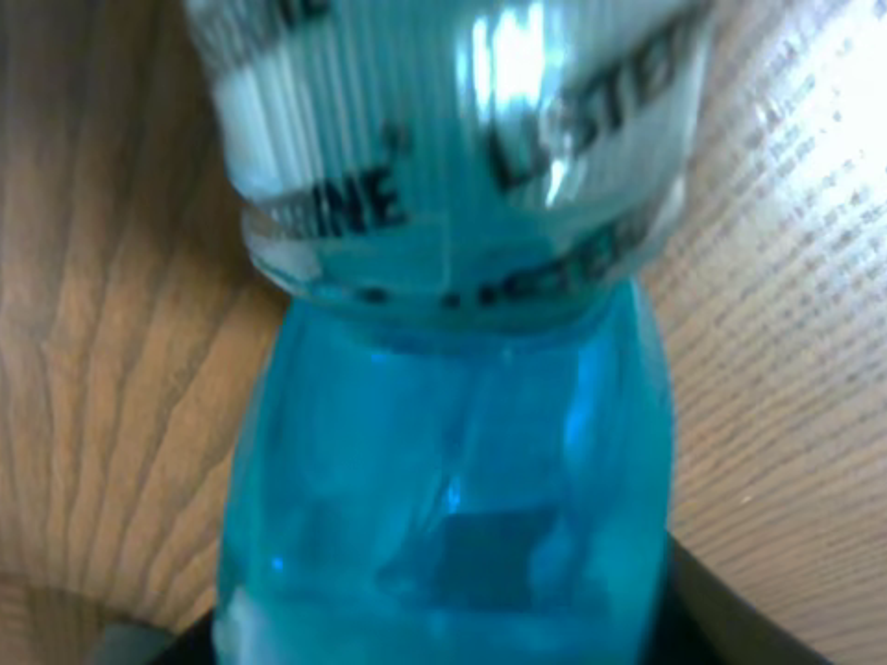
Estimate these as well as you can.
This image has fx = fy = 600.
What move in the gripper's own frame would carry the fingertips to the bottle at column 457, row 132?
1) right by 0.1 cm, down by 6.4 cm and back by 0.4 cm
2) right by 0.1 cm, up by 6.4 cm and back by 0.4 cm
2
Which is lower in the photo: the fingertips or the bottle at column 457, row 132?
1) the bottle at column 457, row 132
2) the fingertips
2
